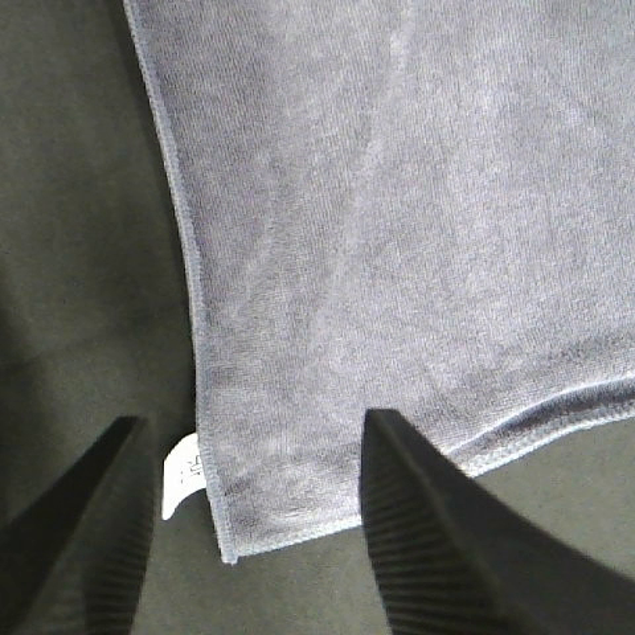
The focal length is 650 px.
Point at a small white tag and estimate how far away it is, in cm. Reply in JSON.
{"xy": [181, 466], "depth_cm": 26.5}
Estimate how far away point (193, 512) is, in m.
0.276
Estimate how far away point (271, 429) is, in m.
0.270
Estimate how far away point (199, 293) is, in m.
0.259
